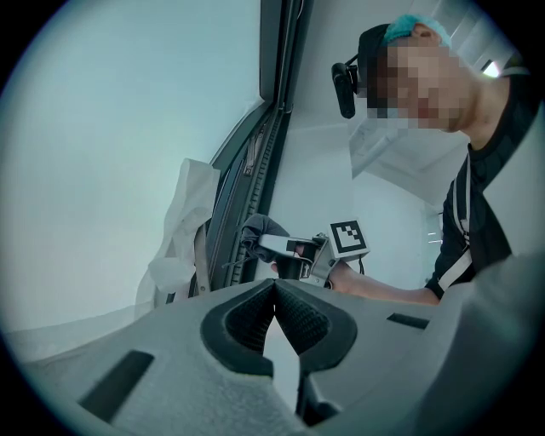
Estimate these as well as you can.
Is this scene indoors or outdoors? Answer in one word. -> Indoors
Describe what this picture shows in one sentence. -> Seen past a gripper's black ridged jaws, a person with head-mounted gear and a blurred face holds a device bearing a black-and-white square marker beside a large pale panel with a dark frame.
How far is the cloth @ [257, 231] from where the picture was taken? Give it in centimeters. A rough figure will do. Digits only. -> 24
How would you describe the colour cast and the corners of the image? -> Cool bluish-green tint, with dark corners
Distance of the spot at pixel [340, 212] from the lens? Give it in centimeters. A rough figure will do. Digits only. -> 35
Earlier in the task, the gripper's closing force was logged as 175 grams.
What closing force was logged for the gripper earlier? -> 175 grams
